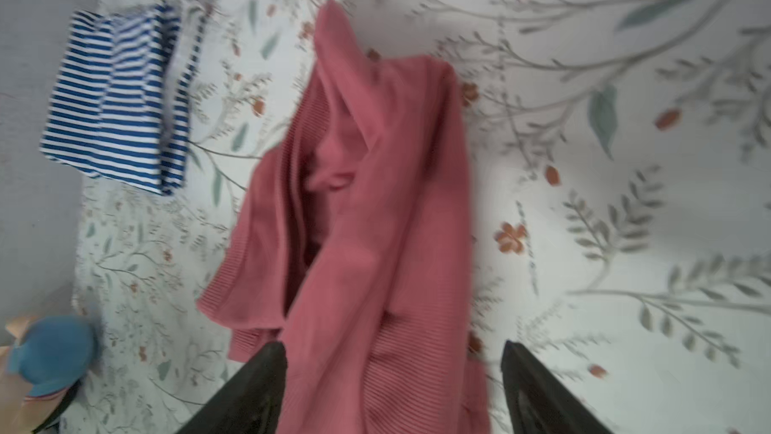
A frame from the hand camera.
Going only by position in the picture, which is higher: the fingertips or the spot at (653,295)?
In the picture, the spot at (653,295) appears higher than the fingertips.
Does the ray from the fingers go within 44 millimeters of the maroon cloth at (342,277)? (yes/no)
yes
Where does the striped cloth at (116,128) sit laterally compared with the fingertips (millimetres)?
Best guess: 298 millimeters left.
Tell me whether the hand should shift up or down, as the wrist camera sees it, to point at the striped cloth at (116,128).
Up.
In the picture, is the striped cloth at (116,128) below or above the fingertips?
In the picture, the striped cloth at (116,128) is above the fingertips.
